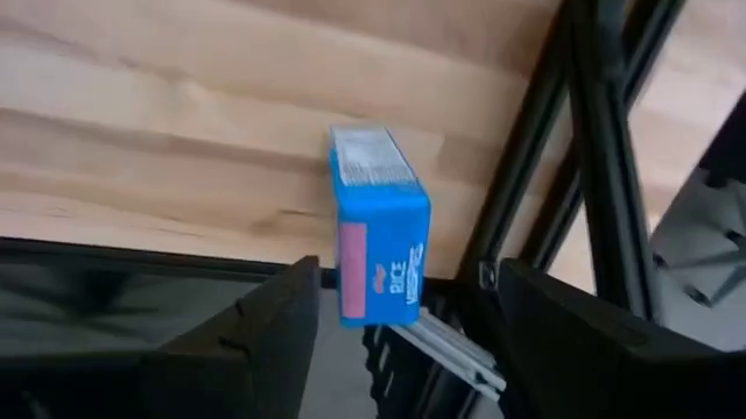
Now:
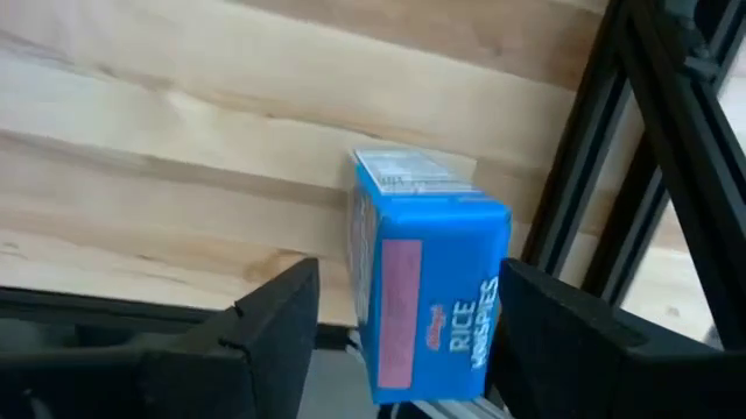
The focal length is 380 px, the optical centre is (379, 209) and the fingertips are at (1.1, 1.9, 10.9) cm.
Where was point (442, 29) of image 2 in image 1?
[419, 26]
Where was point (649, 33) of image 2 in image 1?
[583, 44]
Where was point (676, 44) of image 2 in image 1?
[600, 57]
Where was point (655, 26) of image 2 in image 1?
[587, 38]
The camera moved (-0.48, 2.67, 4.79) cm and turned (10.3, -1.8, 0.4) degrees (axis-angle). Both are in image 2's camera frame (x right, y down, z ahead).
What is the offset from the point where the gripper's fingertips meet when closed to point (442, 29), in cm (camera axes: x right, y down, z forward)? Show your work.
In image 1: (419, 26)
Lens distortion: small
With the camera's turn undone = (419, 26) rotated by (-10.3, 1.8, -0.4) degrees = (427, 103)
Disparity in y = 103 − 29 = 74 px
Pixels from centre = 103 − 209 = -106 px
Depth = (focal length × move down − pixels from centre × move ahead) ÷ disparity = (380 × 2.67 − (-106) × 4.79) ÷ 74 = (1014.6 − (-507.74)) ÷ 74 = 1522.34 ÷ 74 = 20.6 cm
Right of the camera = (x − centre x) × depth ÷ focal length = (442 − 379) × 20.6 ÷ 380 = 3.4 cm
Down from the camera = (y − centre y) × depth ÷ focal length = (29 − 209) × 20.6 ÷ 380 = -9.8 cm
Offset = (right, down, depth) − fingertips = (3.4, -9.8, 20.6) − (1.1, 1.9, 10.9) = (2.3, -11.7, 9.7) cm
Between the fingers? no
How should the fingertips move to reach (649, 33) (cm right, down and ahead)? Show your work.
In image 1: (583, 44)
Lens distortion: small
With the camera's turn undone = (583, 44) rotated by (-10.3, 1.8, -0.4) degrees = (585, 117)
Disparity in y = 117 − 33 = 84 px
Pixels from centre = 117 − 209 = -92 px
Depth = (focal length × move down − pixels from centre × move ahead) ÷ disparity = (380 × 2.67 − (-92) × 4.79) ÷ 84 = (1014.6 − (-440.68)) ÷ 84 = 1455.28 ÷ 84 = 17.3 cm
Right of the camera ≈ 12.5 cm
Down from the camera ≈ -8.2 cm
Offset = (right, down, depth) − fingertips = (12.5, -8.2, 17.3) − (1.1, 1.9, 10.9) = (11.4, -10.1, 6.4) cm
Between the fingers? no
